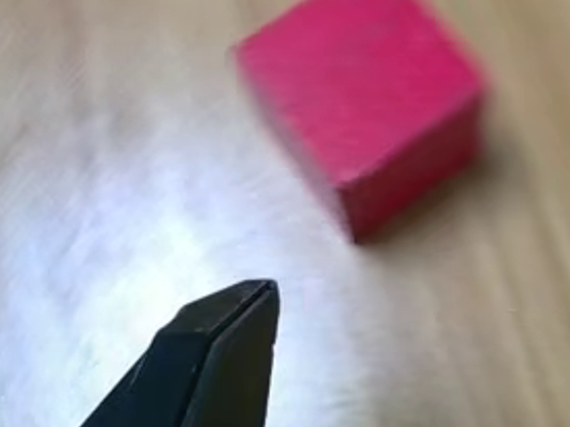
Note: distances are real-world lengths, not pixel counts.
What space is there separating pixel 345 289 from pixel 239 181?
3.7 centimetres

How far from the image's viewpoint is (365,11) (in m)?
0.169

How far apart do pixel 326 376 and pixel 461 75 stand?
0.233 feet

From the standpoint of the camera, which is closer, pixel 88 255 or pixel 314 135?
pixel 314 135

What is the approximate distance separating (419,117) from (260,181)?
5.1 centimetres

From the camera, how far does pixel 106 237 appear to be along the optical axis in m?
0.199

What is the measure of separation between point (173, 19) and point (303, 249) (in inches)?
2.73

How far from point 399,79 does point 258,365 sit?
0.236 ft

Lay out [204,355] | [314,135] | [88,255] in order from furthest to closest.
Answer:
[88,255]
[314,135]
[204,355]

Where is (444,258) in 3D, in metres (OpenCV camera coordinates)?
(0.037, 0.010, 0.185)

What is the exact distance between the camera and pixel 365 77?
0.542ft

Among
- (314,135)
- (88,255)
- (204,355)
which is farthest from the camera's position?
(88,255)

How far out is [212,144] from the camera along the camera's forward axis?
0.203m

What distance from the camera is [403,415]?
17.5 cm

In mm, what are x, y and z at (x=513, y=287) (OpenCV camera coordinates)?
(52, 17, 181)

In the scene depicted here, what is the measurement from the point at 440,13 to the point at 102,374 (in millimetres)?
119

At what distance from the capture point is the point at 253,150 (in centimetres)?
20.1

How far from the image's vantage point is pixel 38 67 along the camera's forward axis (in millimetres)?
216

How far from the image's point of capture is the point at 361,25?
169 mm

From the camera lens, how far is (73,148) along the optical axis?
20.7 centimetres

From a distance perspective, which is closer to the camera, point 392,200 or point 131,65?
point 392,200

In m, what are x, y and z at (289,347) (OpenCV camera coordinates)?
(0.001, 0.030, 0.184)

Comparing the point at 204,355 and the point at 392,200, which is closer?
the point at 204,355
